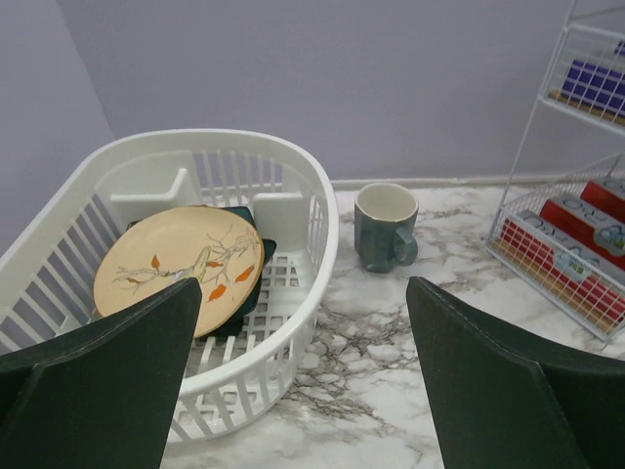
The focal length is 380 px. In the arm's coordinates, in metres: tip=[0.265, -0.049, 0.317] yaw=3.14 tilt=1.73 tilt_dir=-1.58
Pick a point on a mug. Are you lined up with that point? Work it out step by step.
Mug: pixel (387, 209)
Going straight down, the gripper lands: below the picture
Offset right in the picture ≈ 0.103 m
Offset up in the picture ≈ 0.323 m
Picture right, in the arm's axes = (cos(yaw), sin(yaw)) = (cos(3.14), sin(3.14)) = (-1.000, 0.002)
Picture up, in the arm's axes = (-sin(yaw), cos(yaw)) = (-0.002, -1.000)
Move = offset right × picture right + offset up × picture up = 0.103 × (-1.000, 0.002) + 0.323 × (-0.002, -1.000) = (-0.104, -0.323) m
Goal = tip + move = (0.265, -0.049) + (-0.104, -0.323) = (0.161, -0.372) m
Length of the move = √((-0.104)² + (-0.323)²) = 0.339 m
Lined up (within 0.02 m)? 0.339 ≥ 0.02, so no
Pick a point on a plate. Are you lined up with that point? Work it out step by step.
Plate: pixel (209, 244)
Going straight down, the gripper lands: below the picture
Offset right in the picture ≈ -0.136 m
Offset up in the picture ≈ 0.275 m
Picture right, in the arm's axes = (cos(yaw), sin(yaw)) = (cos(3.14), sin(3.14)) = (-1.000, 0.002)
Picture up, in the arm's axes = (-sin(yaw), cos(yaw)) = (-0.002, -1.000)
Move = offset right × picture right + offset up × picture up = -0.136 × (-1.000, 0.002) + 0.275 × (-0.002, -1.000) = (0.135, -0.275) m
Goal = tip + move = (0.265, -0.049) + (0.135, -0.275) = (0.400, -0.324) m
Length of the move = √(0.135² + (-0.275)²) = 0.306 m
Lined up (within 0.02 m)? 0.306 ≥ 0.02, so no
